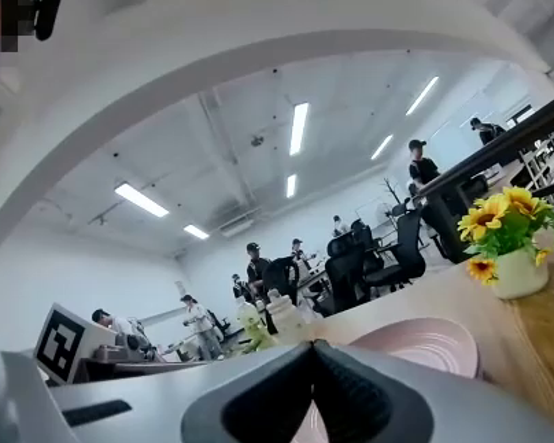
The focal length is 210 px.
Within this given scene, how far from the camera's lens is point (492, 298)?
0.721ft

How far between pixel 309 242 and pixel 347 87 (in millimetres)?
3749

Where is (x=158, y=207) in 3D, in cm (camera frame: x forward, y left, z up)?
(335.6, 199.6, 25.0)

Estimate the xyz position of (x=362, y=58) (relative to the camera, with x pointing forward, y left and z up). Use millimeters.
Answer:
(2929, -1357, 2901)

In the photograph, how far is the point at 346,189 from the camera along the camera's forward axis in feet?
18.729

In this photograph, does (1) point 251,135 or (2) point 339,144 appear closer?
(1) point 251,135

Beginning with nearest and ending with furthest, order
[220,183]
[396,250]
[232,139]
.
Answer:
[396,250], [232,139], [220,183]

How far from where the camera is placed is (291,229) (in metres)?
5.617

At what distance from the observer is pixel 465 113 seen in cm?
324.2

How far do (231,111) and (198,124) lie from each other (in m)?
0.533

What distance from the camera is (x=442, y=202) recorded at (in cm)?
87.0

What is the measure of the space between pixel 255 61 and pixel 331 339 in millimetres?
1467

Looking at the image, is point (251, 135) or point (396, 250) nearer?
point (396, 250)

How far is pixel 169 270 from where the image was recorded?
213.73 inches

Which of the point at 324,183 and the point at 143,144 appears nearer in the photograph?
the point at 143,144

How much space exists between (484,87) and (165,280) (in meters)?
8.678

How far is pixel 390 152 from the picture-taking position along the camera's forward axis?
17.687ft

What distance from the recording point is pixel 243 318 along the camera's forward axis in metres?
0.631

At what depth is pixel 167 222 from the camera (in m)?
4.822

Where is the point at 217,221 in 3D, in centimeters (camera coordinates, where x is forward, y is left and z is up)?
(602.3, 173.1, 1.0)

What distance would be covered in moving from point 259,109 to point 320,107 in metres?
1.276

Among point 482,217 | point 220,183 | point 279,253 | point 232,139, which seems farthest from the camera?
point 279,253

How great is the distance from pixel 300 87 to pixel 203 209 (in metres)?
3.489
